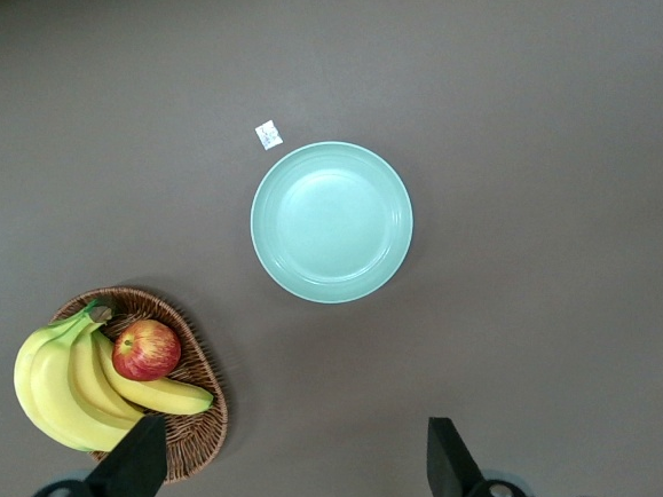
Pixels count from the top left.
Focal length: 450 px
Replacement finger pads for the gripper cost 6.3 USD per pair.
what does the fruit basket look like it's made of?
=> woven wicker
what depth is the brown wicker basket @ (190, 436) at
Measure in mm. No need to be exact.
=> Roughly 597 millimetres from the viewpoint.
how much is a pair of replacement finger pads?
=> 6.3 USD
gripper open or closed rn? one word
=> Open
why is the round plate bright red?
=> It isn't red, the plate is a light turquoise.
